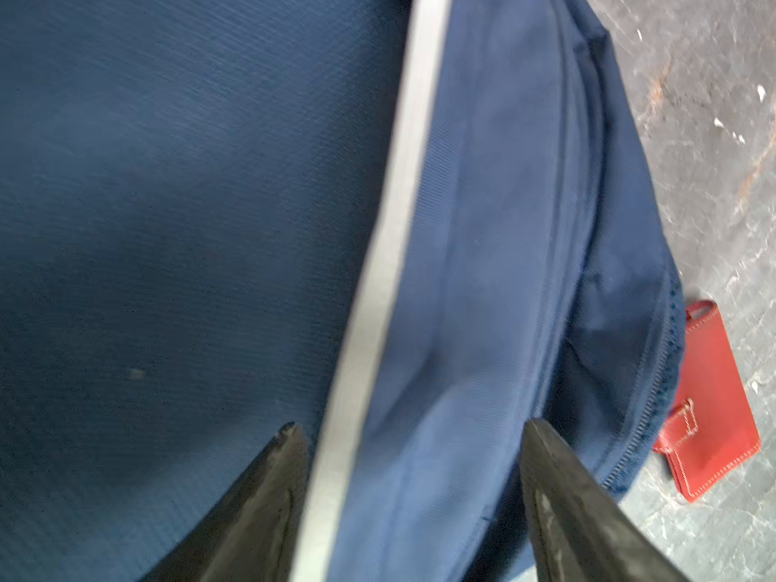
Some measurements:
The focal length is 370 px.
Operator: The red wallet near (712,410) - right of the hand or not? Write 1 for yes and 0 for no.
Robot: 1
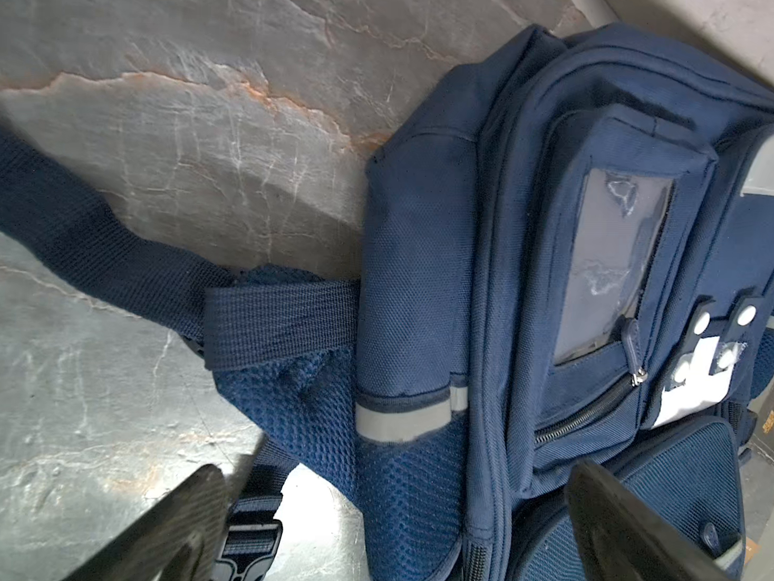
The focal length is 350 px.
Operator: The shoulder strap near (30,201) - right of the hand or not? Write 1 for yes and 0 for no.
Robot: 0
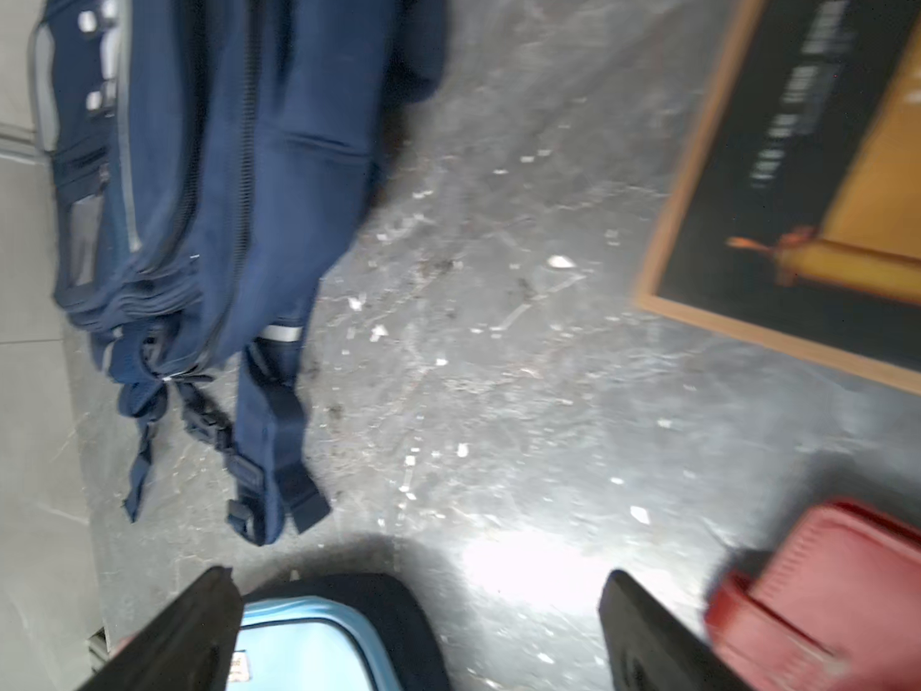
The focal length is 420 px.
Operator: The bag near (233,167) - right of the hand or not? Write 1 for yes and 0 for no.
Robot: 0
